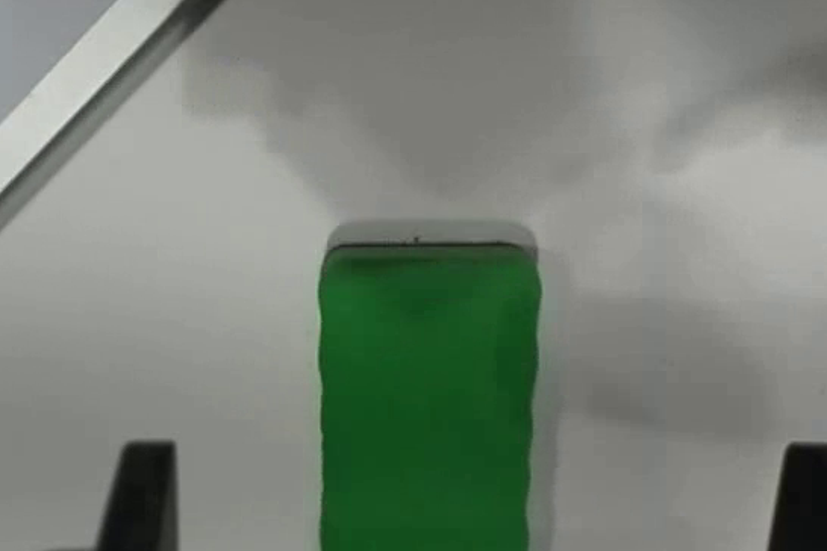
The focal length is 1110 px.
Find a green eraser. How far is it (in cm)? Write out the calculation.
Location: (430, 436)
Opposite edges: (320, 426), (533, 426)
Size in pixels = 533 − 320 = 213 px
Physical size ≈ 5.4 cm
Depth = focal length × physical size / size in pixels = 1110 × 5.4 / 213 = 28.1 cm
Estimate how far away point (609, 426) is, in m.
0.294
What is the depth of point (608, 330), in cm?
28.6
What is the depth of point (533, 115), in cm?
27.2
